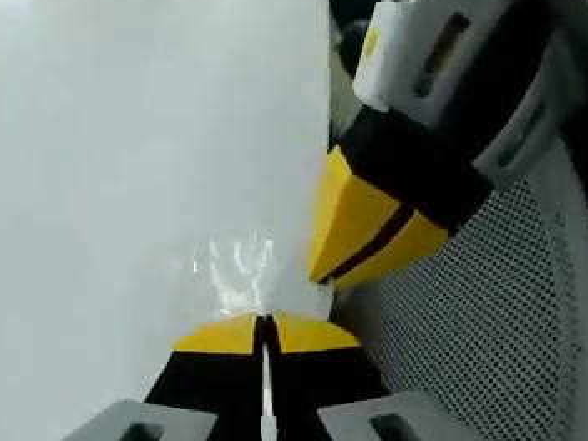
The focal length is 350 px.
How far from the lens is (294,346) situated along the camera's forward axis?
0.096 meters

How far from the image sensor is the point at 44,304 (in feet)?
0.777

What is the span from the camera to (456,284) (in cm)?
22.4

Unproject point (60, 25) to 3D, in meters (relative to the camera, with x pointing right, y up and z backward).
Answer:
(-0.365, 0.290, -0.403)

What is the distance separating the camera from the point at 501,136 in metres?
0.091

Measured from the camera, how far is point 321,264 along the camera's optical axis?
139mm

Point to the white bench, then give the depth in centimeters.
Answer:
(47, 166), 29.4 centimeters

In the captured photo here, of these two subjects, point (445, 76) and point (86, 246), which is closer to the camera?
point (445, 76)

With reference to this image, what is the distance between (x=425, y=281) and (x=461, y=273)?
0.033 metres

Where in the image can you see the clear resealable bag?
(244, 263)

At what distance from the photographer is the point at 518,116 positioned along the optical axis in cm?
8.5

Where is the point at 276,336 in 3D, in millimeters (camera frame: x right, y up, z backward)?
(-5, -35, -104)

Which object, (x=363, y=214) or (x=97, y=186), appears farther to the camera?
(x=97, y=186)

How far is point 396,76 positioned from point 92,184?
298 millimetres

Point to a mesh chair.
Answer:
(498,316)

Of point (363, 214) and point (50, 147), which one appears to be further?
point (50, 147)

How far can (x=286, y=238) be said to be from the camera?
0.288 m

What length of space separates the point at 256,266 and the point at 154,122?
18.2cm

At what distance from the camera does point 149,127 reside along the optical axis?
32.7 cm

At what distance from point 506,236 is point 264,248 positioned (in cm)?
18.0
